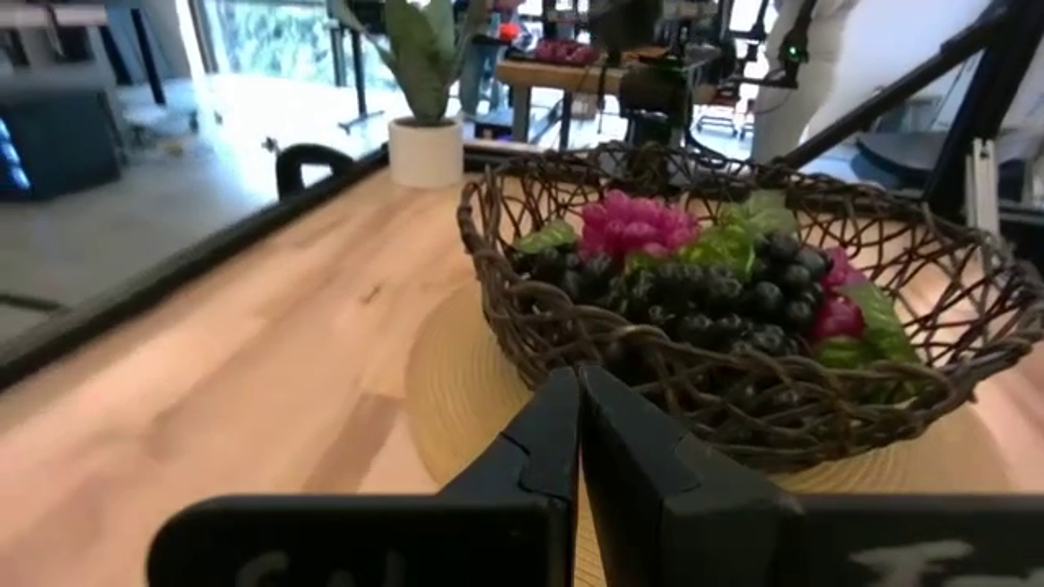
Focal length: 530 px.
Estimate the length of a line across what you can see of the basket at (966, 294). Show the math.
True size ≈ 23.1 cm
Edges: (466, 247), (1000, 371)
Size in the image = √((1000 - 466)² + (371 - 247)²) = 548 px
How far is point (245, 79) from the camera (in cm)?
489.6
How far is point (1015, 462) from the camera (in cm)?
30.3
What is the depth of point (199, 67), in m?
4.600
